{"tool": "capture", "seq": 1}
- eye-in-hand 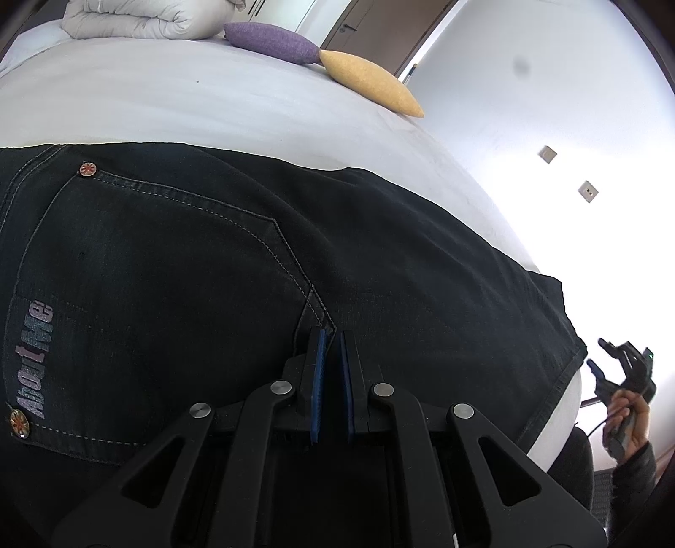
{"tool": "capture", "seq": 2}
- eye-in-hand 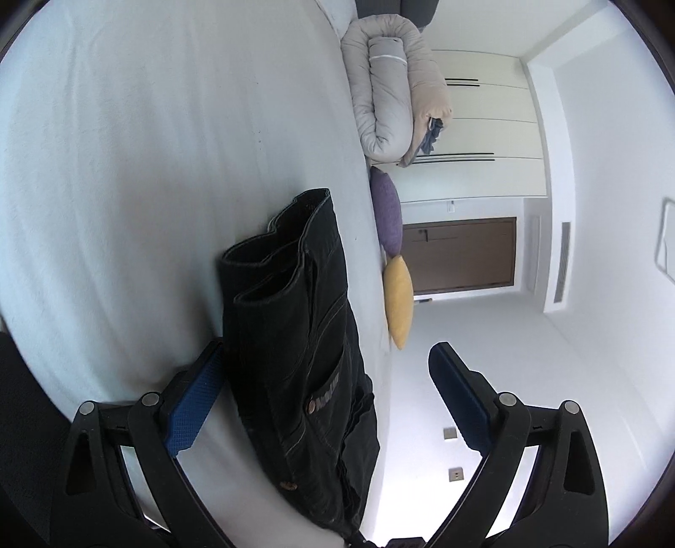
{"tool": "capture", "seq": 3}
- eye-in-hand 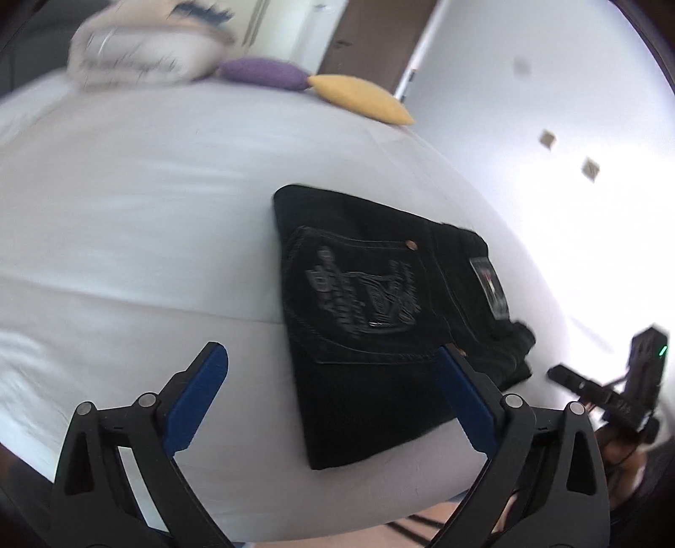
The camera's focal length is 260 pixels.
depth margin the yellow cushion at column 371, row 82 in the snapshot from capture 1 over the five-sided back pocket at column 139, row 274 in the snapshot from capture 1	68.5 centimeters
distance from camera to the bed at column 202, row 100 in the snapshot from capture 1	25.1 centimeters
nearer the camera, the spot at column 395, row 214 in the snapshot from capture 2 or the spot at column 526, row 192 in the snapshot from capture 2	the spot at column 395, row 214 in the snapshot from capture 2
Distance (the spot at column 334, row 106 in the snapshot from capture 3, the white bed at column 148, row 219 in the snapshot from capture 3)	90.8 centimeters
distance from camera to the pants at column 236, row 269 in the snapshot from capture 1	12.4 centimeters
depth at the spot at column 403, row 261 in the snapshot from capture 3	24.2 centimeters
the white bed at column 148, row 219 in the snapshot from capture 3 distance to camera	20.9 centimeters
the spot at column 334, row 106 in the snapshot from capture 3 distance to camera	86.6 centimeters
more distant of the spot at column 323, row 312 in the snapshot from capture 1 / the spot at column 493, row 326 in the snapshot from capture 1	the spot at column 493, row 326 in the snapshot from capture 1
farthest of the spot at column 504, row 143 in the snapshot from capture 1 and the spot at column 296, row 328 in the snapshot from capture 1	the spot at column 504, row 143 in the snapshot from capture 1
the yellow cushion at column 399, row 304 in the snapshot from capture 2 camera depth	122.8 centimeters
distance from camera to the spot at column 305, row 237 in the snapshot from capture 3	21.7 centimeters
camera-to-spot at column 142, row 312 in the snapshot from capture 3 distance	15.0 centimeters
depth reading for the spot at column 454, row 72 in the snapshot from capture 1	200.6 centimeters
